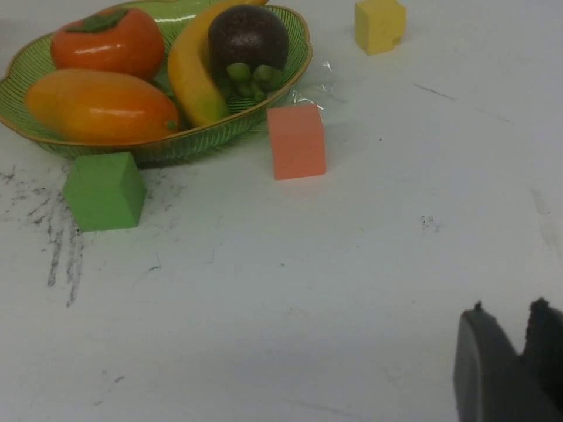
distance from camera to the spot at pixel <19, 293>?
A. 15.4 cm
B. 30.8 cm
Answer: B. 30.8 cm
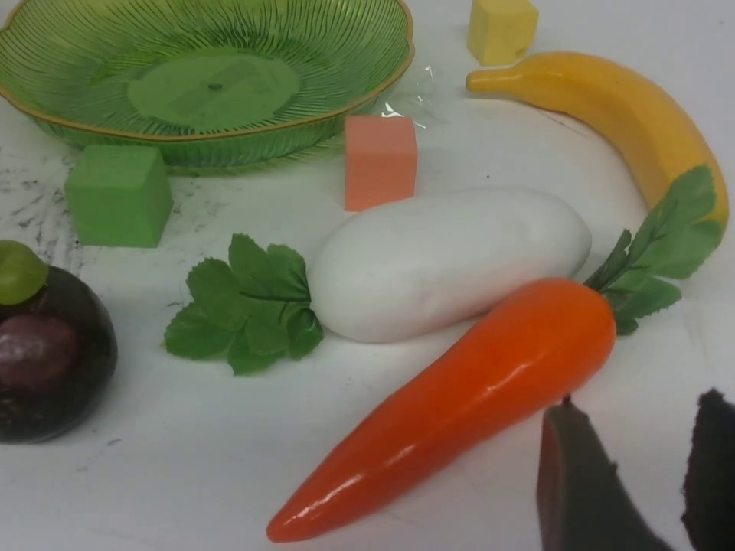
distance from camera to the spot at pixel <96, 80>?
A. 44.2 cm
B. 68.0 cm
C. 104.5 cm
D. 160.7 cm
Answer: A. 44.2 cm
